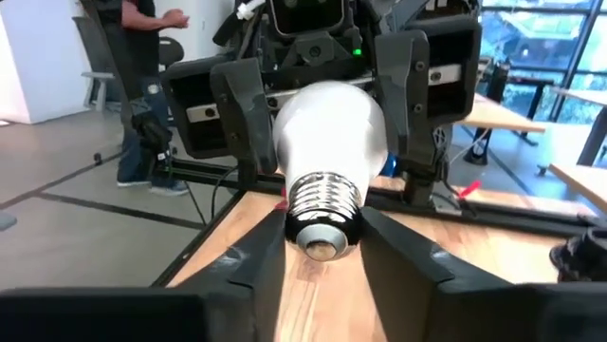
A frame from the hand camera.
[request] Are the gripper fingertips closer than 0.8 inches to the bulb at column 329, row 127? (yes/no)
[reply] no
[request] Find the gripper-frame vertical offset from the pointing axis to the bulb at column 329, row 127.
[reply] 1.0 inches up
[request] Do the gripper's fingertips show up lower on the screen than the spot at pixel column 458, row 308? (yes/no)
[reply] no
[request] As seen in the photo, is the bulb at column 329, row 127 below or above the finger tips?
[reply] above
